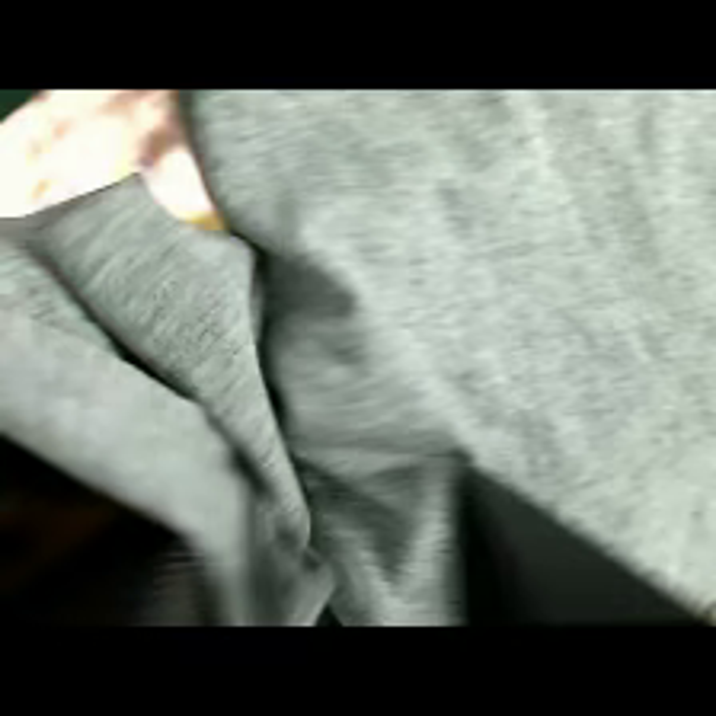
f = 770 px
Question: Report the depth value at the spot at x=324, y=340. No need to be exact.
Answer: 18cm

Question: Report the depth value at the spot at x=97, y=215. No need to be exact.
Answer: 16cm

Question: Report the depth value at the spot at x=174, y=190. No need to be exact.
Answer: 17cm

